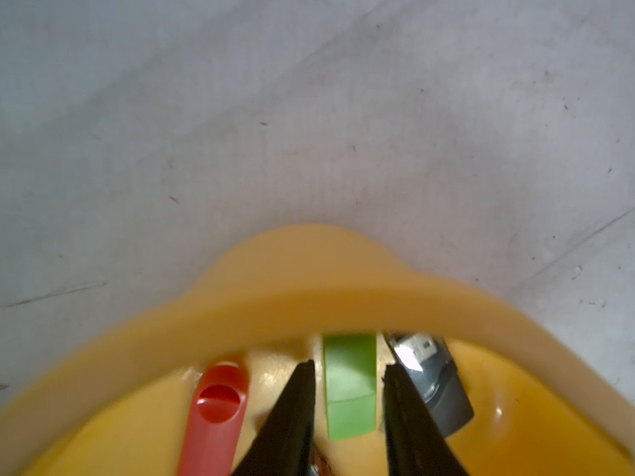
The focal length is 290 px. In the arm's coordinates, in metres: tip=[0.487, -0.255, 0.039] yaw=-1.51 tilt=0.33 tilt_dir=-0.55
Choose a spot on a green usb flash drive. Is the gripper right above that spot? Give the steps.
Green usb flash drive: pixel (349, 386)
Going straight down, the gripper lands at: (355, 378)
Offset right in the picture ~ -0.002 m
Offset up in the picture ~ -0.003 m
Picture right, in the arm's axes = (cos(yaw), sin(yaw)) = (cos(-1.51), sin(-1.51)) = (0.061, -0.998)
Picture up, in the arm's axes = (-sin(yaw), cos(yaw)) = (0.998, 0.061)
Move = offset right * picture right + offset up * picture up = -0.002 * (0.061, -0.998) + (-0.003) * (0.998, 0.061) = (-0.003, 0.002) m
New position = tip + move = (0.487, -0.255) + (-0.003, 0.002) = (0.484, -0.253) m
Length of the move = sqrt((-0.003)**2 + 0.002**2) = 0.004 m
Lined up (within 0.02 m)? 0.004 < 0.02, so yes
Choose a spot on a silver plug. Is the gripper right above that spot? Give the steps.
Silver plug: pixel (428, 376)
Going straight down, the gripper lands at: (355, 378)
Offset right in the picture ~ 0.029 m
Offset up in the picture ~ -0.008 m
Picture right, in the arm's axes = (cos(yaw), sin(yaw)) = (cos(-1.51), sin(-1.51)) = (0.061, -0.998)
Picture up, in the arm's axes = (-sin(yaw), cos(yaw)) = (0.998, 0.061)
Move = offset right * picture right + offset up * picture up = 0.029 * (0.061, -0.998) + (-0.008) * (0.998, 0.061) = (-0.006, -0.029) m
New position = tip + move = (0.487, -0.255) + (-0.006, -0.029) = (0.481, -0.284) m
Length of the move = sqrt((-0.006)**2 + (-0.029)**2) = 0.030 m
Lined up (within 0.02 m)? 0.030 >= 0.02, so no
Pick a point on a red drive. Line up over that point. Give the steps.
Red drive: pixel (218, 407)
Going straight down, the gripper lands at: (355, 378)
Offset right in the picture ~ -0.045 m
Offset up in the picture ~ -0.007 m
Picture right, in the arm's axes = (cos(yaw), sin(yaw)) = (cos(-1.51), sin(-1.51)) = (0.061, -0.998)
Picture up, in the arm's axes = (-sin(yaw), cos(yaw)) = (0.998, 0.061)
Move = offset right * picture right + offset up * picture up = -0.045 * (0.061, -0.998) + (-0.007) * (0.998, 0.061) = (-0.010, 0.044) m
New position = tip + move = (0.487, -0.255) + (-0.010, 0.044) = (0.477, -0.211) m
Length of the move = sqrt((-0.010)**2 + 0.044**2) = 0.045 m
Lined up before the move (within 0.02 m)? 0.045 >= 0.02, so no
